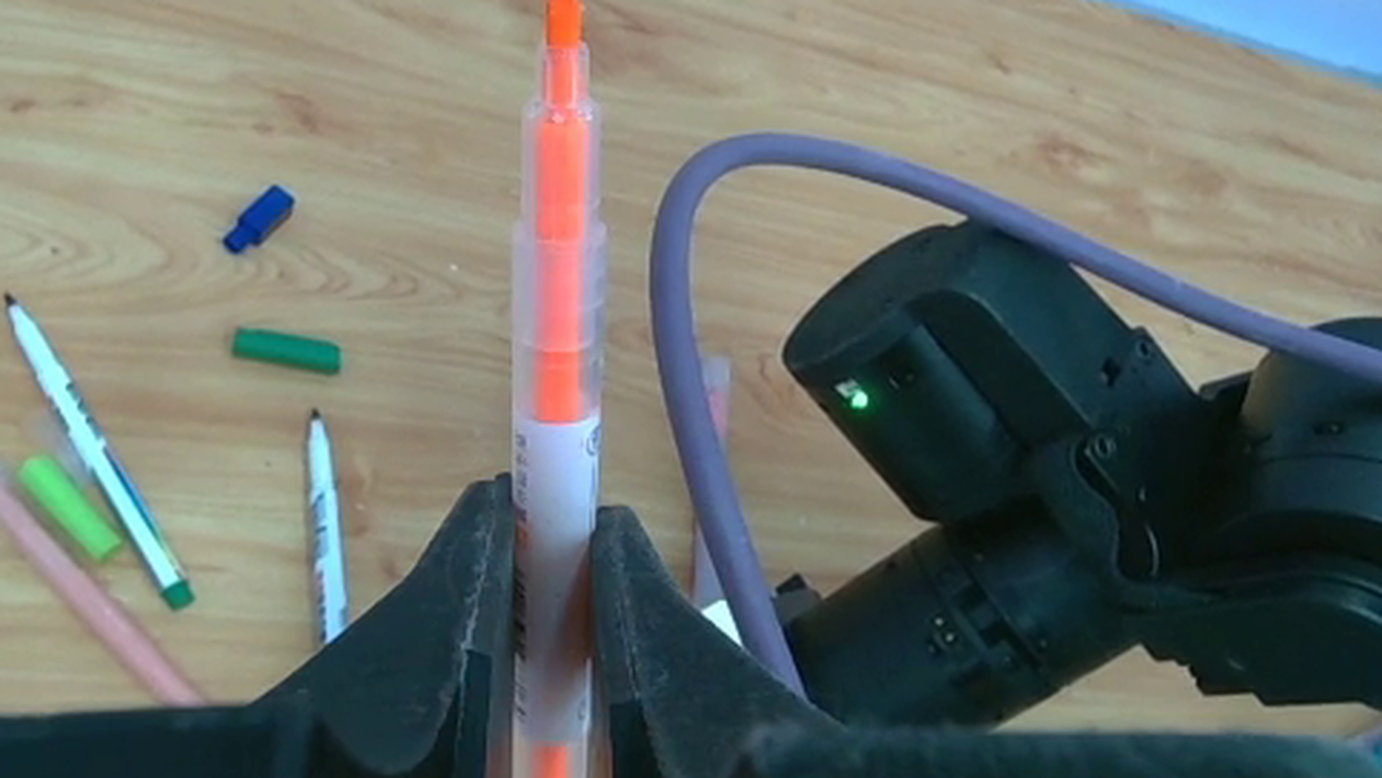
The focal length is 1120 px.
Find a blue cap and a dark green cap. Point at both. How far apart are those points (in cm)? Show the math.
Blue cap: pixel (258, 221), depth ≈ 45.4 cm
Dark green cap: pixel (284, 350), depth ≈ 43.7 cm
Difference in the image plane ≈ 5.5 cm
Depth difference = 45.4 − 43.7 = 1.7 cm
Distance = √(difference in the image plane² + depth difference²) = √(5.5² + 1.7²) = 5.8 cm
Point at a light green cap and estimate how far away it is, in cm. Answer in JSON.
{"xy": [67, 507], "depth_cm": 38.1}
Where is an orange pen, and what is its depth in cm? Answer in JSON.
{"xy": [559, 255], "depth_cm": 11.4}
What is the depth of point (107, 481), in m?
0.391
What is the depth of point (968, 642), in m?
0.300
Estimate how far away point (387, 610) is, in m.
0.101
